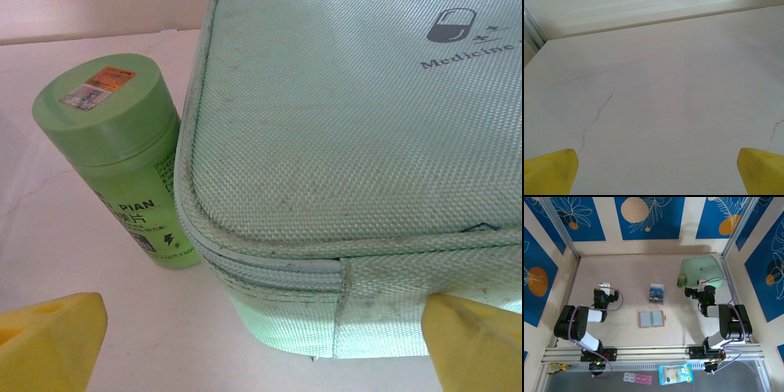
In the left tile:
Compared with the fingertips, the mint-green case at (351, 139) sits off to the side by 2.8 centimetres to the right.
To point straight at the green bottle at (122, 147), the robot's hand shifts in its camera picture up.
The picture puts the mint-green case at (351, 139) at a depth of 10.5 centimetres.
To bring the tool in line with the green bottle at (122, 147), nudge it left.
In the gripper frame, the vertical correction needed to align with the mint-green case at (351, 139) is 4.2 centimetres up.
